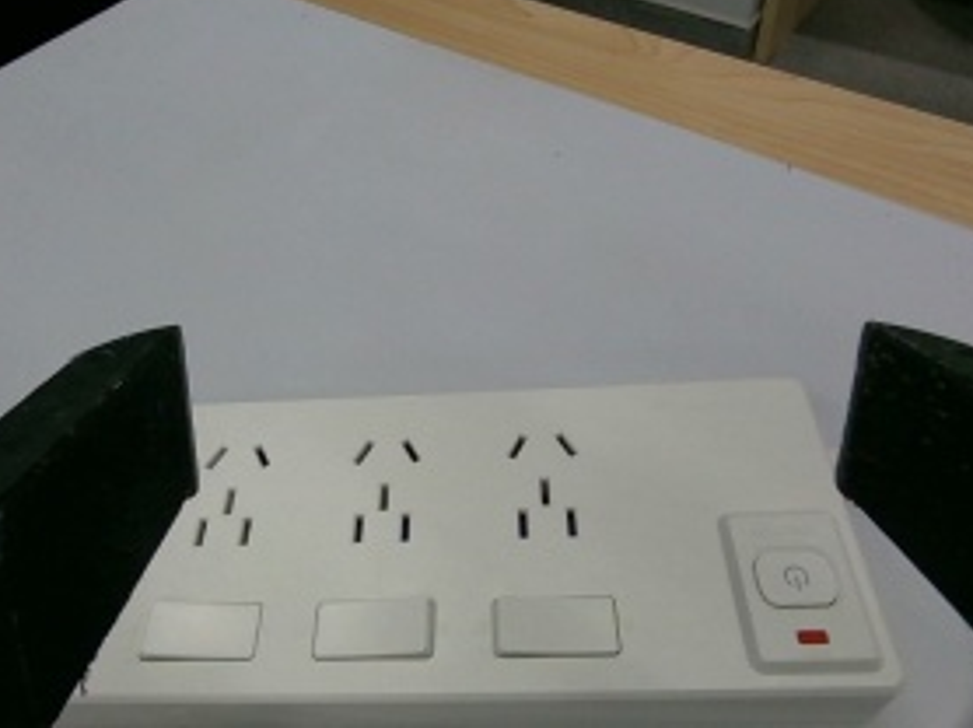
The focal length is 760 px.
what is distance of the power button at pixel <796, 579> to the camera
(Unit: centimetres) About 18.1 cm
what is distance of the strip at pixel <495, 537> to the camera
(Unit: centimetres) About 19.8 cm
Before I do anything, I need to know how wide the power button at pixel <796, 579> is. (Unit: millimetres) About 13 mm
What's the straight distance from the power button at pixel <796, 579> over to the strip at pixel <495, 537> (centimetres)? About 7.3 cm
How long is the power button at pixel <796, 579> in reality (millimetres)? About 19 mm
